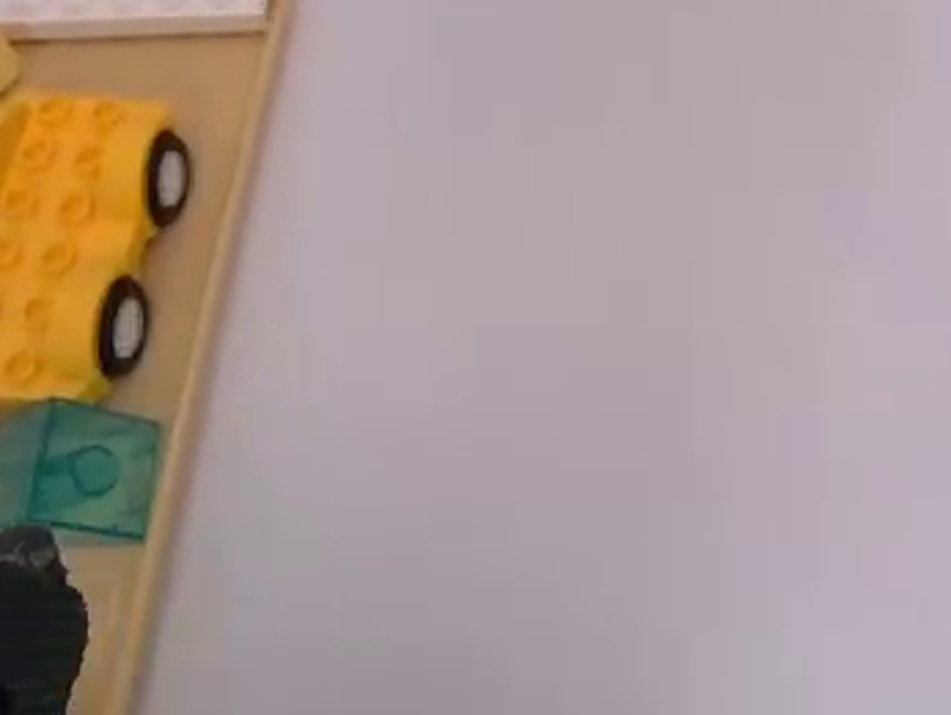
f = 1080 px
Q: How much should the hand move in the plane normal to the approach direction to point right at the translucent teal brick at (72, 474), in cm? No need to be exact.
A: Left 13 centimetres, then down 11 centimetres
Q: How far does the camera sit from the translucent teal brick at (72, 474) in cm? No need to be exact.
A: 27 centimetres
